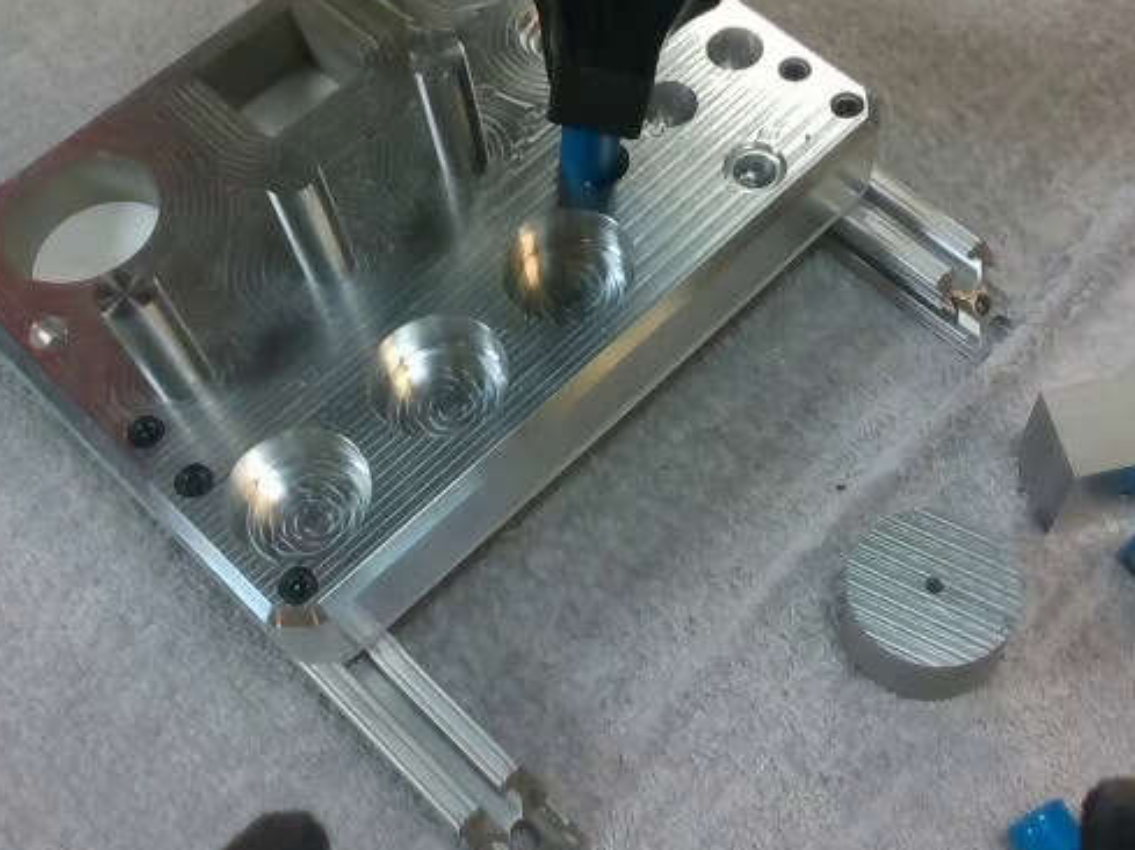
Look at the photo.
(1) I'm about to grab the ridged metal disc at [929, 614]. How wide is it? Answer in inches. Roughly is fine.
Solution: 2
